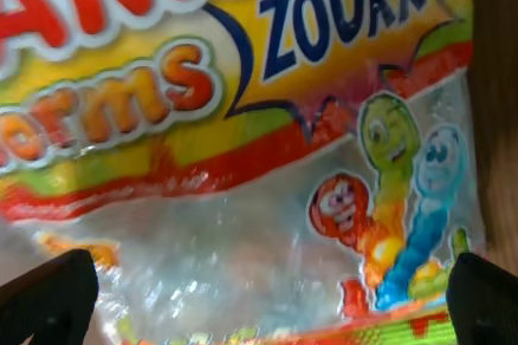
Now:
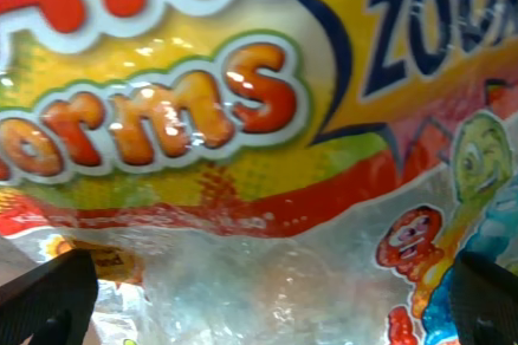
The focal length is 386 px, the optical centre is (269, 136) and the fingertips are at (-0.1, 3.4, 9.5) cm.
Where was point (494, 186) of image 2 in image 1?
[406, 155]
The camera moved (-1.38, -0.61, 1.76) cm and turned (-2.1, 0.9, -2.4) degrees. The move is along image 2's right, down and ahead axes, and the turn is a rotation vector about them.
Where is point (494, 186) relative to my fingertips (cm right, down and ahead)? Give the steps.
In image 1: (406, 155)
Lens distortion: small
Corrected for the turn = (406, 155) rotated by (2.1, -0.9, 2.4) degrees = (398, 146)
Parallax in x = 398 - 494 = -96 px
Pixels from centre = 398 - 269 = 129 px
Depth = (focal length * move right - pixels from centre * move ahead) / parallax = (386 * (-1.38) - 129 * 1.76) / (-96) = (-532.68 - 227.04) / (-96) = -759.72 / (-96) = 7.9 cm
Right of the camera = (x - centre x) * depth / focal length = (494 - 269) * 7.9 / 386 = 4.6 cm
Down from the camera = (y - centre y) * depth / focal length = (186 - 136) * 7.9 / 386 = 1.0 cm
From the fingertips = (right, down, depth) - fingertips = (4.6, 1.0, 7.9) - (-0.1, 3.4, 9.5) = (4.7, -2.4, -1.6) cm
Would closing now pinch that exact spot? no
